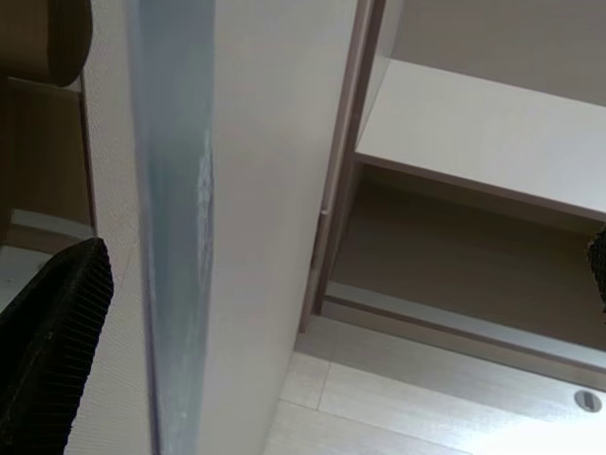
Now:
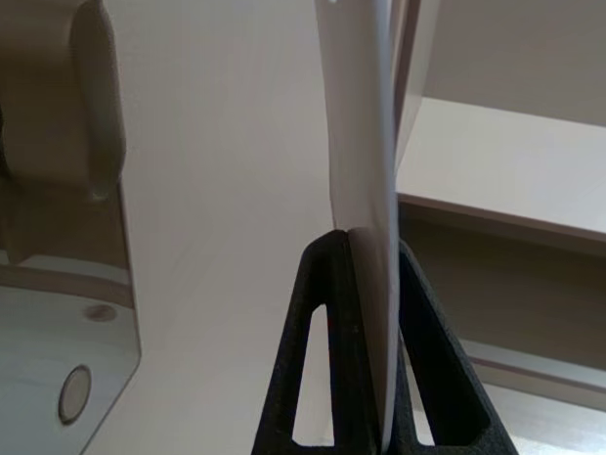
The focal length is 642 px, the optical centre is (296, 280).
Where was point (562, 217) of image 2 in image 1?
[524, 186]
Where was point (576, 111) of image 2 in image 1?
[542, 81]
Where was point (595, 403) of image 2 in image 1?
[547, 370]
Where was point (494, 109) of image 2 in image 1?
[461, 75]
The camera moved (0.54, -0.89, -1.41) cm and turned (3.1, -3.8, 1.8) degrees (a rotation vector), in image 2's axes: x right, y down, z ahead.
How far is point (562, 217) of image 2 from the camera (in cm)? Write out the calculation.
Same point in image 1: (524, 186)
Lens distortion: small
Without the rotation = (524, 186) rotated by (-3.1, 3.8, -1.8) degrees = (569, 211)
Shift in x = 569 − 562 = 7 px, too small to triangulate
Depth ≈ 111.0 cm
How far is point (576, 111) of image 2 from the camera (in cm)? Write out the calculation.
Same point in image 1: (542, 81)
Lens distortion: small
Without the rotation = (542, 81) rotated by (-3.1, 3.8, -1.8) degrees = (582, 105)
Shift in x = 582 − 576 = 6 px, too small to triangulate
Depth ≈ 143.7 cm
